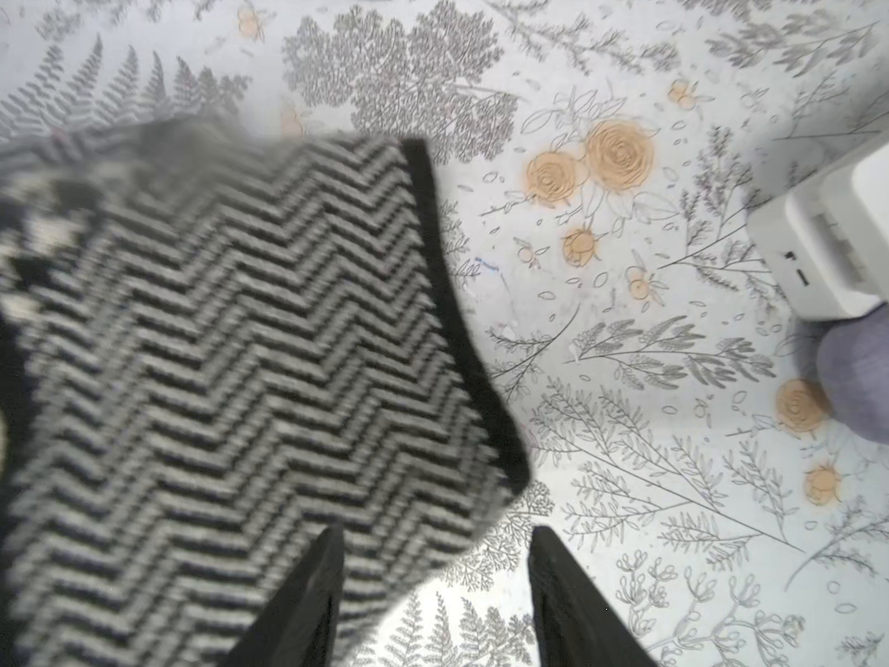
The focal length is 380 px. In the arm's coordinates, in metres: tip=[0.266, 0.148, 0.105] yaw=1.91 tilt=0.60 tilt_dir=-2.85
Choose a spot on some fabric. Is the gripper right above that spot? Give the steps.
Fabric: at (258, 388)
Where the gripper would land: (432, 469)
Gap right in the image ≈ -0.088 m
Gap up in the image ≈ 0.037 m
Image right, in the arm's axes = (cos(yaw), sin(yaw)) = (cos(1.91), sin(1.91)) = (-0.333, 0.943)
Image up, in the arm's axes = (-sin(yaw), cos(yaw)) = (-0.943, -0.333)
Move = gap right * image right + gap up * image up = -0.088 * (-0.333, 0.943) + 0.037 * (-0.943, -0.333) = (-0.006, -0.095) m
Target = tip + move = (0.266, 0.148) + (-0.006, -0.095) = (0.260, 0.053) m
Length of the move = sqrt((-0.006)^2 + (-0.095)^2) = 0.095 m
Lined up (within 0.02 m)? 0.095 >= 0.02, so no
